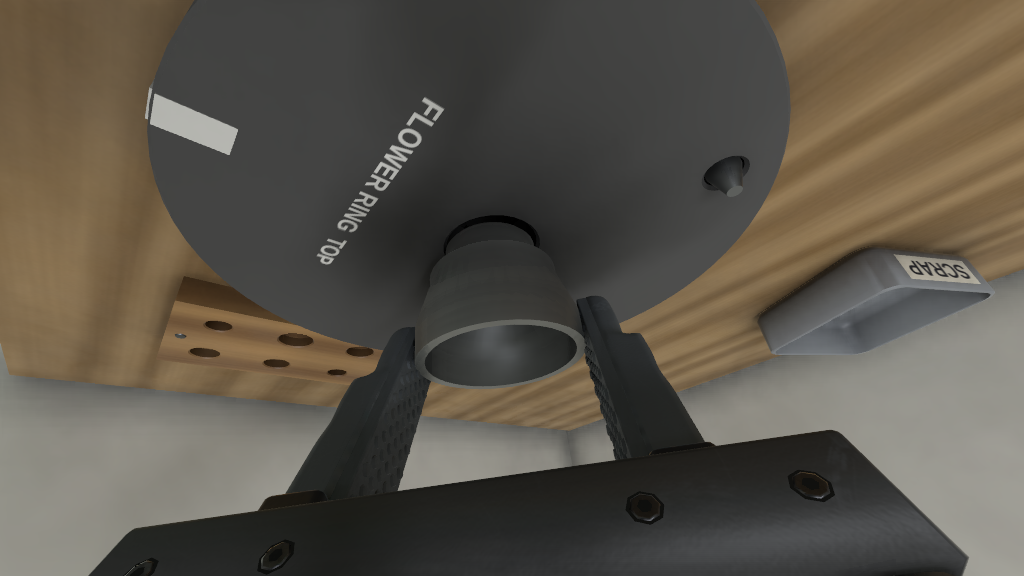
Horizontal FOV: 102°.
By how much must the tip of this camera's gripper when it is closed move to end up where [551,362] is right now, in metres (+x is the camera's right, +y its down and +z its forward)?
(0.018, 0.010, 0.003)

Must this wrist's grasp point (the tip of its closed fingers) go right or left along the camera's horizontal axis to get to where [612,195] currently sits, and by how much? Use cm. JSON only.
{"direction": "right", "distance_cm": 3.8}

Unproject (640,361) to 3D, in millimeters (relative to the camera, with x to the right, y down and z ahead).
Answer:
(32, 18, 104)

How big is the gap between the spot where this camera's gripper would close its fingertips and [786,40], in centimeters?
15.3

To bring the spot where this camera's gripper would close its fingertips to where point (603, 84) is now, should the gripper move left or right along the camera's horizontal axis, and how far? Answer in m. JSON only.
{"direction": "right", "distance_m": 0.027}

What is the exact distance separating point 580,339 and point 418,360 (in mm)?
51

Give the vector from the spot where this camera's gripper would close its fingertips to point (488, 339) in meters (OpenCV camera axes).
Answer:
(-0.006, 0.003, 0.012)

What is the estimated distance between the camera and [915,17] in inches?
6.09

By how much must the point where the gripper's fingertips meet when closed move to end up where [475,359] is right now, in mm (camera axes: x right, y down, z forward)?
(-11, 10, 10)

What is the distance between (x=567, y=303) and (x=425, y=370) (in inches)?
2.04

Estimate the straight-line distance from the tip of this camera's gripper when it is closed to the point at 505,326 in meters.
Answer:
0.013

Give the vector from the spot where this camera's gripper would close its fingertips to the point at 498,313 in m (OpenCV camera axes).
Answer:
(0.000, -0.010, -0.037)

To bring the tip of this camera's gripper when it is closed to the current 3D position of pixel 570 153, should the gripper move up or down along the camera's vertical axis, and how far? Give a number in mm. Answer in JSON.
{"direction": "up", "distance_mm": 58}

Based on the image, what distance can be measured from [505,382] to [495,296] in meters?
0.053

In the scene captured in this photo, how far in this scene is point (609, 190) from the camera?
0.142 metres

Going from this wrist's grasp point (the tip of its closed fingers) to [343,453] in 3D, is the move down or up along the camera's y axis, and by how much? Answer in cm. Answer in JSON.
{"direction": "down", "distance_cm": 1.9}

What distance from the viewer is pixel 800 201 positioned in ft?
0.784

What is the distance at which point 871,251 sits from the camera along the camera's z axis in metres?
0.283

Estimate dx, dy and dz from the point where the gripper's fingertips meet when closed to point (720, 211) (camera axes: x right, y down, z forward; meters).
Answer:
(0.083, -0.047, 0.007)

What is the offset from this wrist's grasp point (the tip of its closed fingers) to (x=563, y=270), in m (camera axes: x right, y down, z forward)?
(0.026, -0.025, 0.030)
